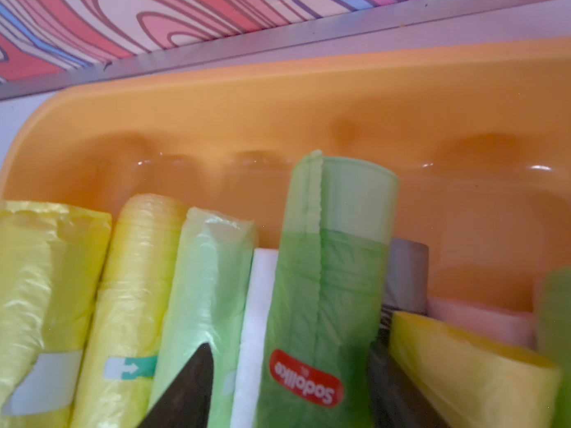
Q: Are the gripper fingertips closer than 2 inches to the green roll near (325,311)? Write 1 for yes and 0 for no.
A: 1
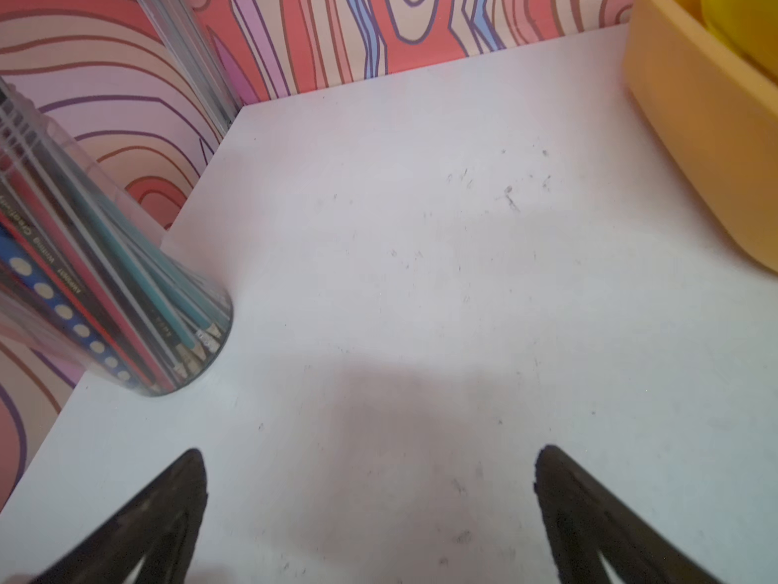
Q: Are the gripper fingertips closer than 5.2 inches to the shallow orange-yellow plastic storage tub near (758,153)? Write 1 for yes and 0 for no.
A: 0
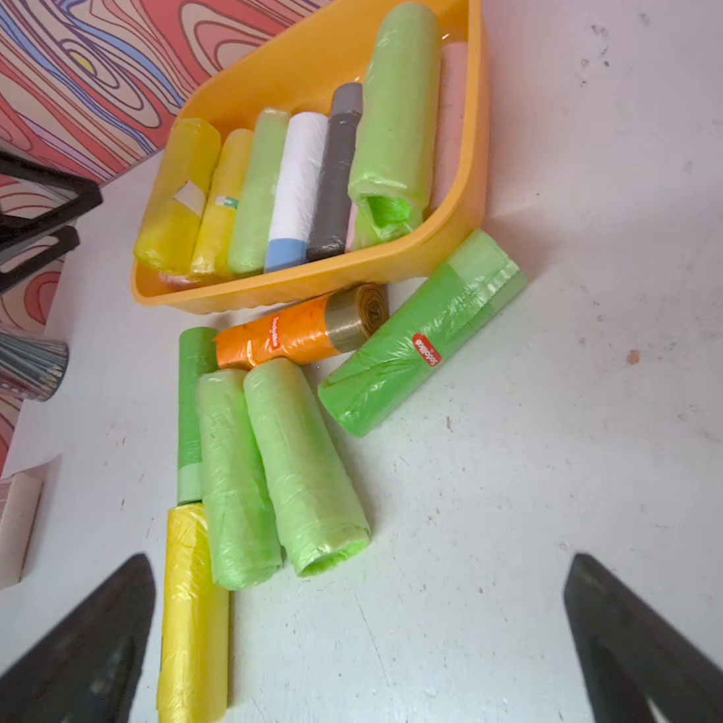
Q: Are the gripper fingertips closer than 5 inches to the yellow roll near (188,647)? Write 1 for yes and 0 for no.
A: 0
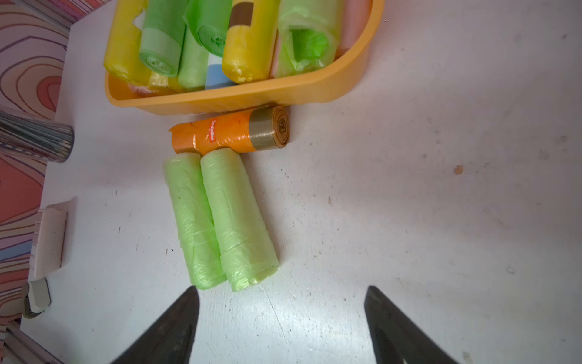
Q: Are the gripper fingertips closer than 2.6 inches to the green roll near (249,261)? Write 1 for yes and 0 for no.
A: 0
